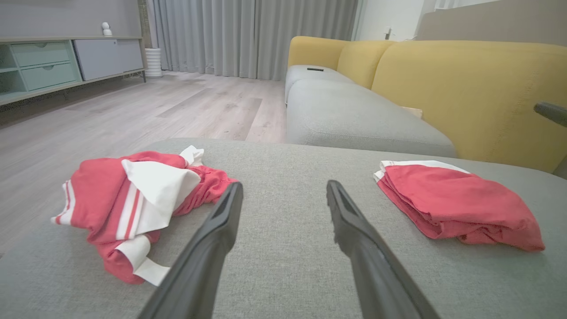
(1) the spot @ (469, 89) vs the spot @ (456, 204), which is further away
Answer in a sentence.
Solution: Of the spot @ (469, 89) and the spot @ (456, 204), the one farther from the camera is the spot @ (469, 89).
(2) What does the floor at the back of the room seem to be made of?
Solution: Wood or wood-look planks
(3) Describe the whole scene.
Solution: Two gripper fingers reach over a grey padded surface with a red and white piece of clothing on either side. Behind it are a sofa with a yellow back and grey seat, a low cabinet and long grey curtains. The room has a pale plank floor.
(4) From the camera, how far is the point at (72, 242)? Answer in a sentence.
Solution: Relative to the camera, the point at (72, 242) sits at a depth of 23.2 centimetres.
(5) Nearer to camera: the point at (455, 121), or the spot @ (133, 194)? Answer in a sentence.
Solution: From the camera's viewpoint, the closer of the point at (455, 121) and the spot @ (133, 194) is the spot @ (133, 194).
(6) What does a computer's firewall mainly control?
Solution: Network traffic in and out
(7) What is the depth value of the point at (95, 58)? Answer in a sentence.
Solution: From the lens, the point at (95, 58) is about 186.9 centimetres away.
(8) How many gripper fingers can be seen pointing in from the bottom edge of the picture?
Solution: There are two gripper fingers.
